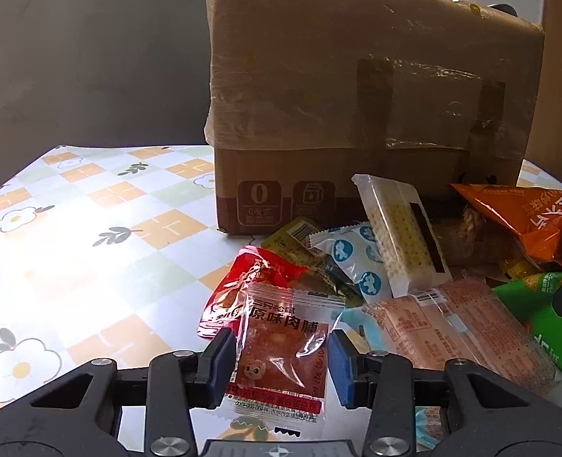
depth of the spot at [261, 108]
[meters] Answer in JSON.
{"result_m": 0.252}
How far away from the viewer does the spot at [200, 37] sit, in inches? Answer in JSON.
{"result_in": 51.5}
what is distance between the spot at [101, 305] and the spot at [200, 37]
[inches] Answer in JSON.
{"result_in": 53.4}
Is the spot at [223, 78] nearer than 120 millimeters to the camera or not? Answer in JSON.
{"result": false}
